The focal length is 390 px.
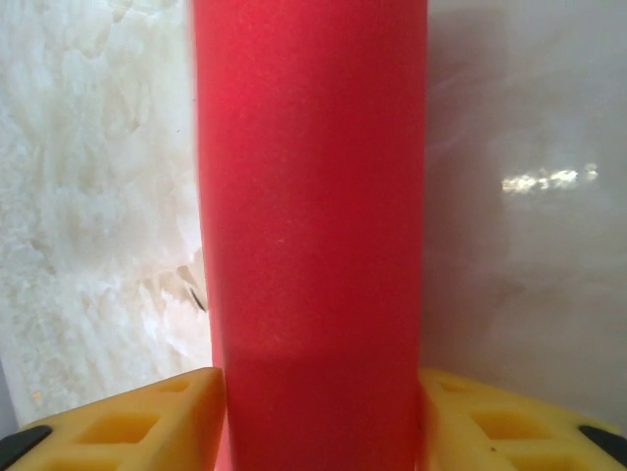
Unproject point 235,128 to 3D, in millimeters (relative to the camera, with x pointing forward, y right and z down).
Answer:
(68, -14, -20)

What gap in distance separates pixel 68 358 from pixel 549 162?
347 mm

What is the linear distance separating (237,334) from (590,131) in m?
0.076

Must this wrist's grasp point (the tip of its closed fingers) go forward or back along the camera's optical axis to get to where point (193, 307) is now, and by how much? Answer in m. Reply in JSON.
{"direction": "forward", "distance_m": 0.073}

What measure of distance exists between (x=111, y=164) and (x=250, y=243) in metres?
0.152

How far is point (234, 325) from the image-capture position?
0.250 feet

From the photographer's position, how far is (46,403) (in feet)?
1.238

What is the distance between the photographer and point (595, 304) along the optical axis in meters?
0.074

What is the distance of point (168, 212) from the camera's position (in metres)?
0.163

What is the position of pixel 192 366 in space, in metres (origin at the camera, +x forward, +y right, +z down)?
(0.177, -0.056, 0.058)

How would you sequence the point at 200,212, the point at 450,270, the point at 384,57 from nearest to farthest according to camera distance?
the point at 384,57 → the point at 450,270 → the point at 200,212

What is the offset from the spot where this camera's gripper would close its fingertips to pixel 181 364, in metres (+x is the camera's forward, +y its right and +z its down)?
(0.090, -0.064, 0.024)

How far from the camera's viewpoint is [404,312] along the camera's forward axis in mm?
75

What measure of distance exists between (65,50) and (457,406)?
23.7 cm

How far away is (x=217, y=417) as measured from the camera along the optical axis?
0.282 ft

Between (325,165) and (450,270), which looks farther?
(450,270)

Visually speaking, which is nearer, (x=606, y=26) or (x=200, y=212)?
(x=606, y=26)

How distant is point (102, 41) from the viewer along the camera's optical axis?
0.562 feet

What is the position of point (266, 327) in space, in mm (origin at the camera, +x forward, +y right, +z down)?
(72, -9, 16)

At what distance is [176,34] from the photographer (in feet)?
0.451

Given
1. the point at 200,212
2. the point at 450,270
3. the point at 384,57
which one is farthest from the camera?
the point at 200,212

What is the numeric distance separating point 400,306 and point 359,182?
0.025 metres

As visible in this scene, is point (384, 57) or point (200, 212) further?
point (200, 212)

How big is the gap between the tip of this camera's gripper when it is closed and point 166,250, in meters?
0.106

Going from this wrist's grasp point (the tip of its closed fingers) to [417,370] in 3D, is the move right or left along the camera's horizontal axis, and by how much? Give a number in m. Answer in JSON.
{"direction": "right", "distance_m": 0.022}

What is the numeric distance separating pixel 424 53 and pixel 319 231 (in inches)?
1.49

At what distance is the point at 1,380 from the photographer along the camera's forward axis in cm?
51.2
